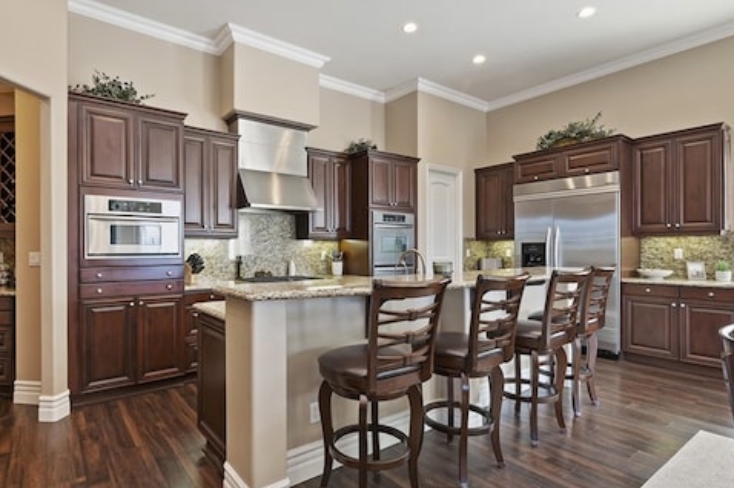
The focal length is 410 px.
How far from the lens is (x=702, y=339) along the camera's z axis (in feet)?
14.6

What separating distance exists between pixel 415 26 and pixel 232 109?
87.2 inches

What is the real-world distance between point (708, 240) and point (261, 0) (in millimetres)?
5511

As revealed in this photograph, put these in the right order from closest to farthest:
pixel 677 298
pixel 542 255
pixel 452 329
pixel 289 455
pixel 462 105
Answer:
1. pixel 289 455
2. pixel 452 329
3. pixel 677 298
4. pixel 542 255
5. pixel 462 105

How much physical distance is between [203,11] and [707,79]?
5.58 meters

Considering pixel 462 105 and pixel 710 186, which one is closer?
pixel 710 186

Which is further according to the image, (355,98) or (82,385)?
(355,98)

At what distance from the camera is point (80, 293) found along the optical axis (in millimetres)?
3166

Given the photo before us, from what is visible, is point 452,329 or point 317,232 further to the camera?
point 317,232

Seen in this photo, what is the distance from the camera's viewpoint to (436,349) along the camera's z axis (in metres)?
2.34

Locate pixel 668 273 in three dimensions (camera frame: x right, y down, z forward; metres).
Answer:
(3.40, 0.35, 5.03)

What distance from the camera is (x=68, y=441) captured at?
259 cm

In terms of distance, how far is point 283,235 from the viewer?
17.3 ft

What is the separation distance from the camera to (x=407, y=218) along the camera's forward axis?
5.99 m

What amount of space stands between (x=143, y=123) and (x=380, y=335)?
10.2ft

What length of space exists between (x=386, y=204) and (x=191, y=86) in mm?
2814

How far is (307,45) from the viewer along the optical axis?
4932 mm

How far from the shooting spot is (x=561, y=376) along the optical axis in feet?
9.68

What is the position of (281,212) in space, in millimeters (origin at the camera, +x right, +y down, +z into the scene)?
(-1122, -402, 5269)

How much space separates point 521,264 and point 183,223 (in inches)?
171

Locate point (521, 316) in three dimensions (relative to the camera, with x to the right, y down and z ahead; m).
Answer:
(1.32, 0.64, 3.71)

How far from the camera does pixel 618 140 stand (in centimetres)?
508

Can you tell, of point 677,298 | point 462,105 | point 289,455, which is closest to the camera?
point 289,455
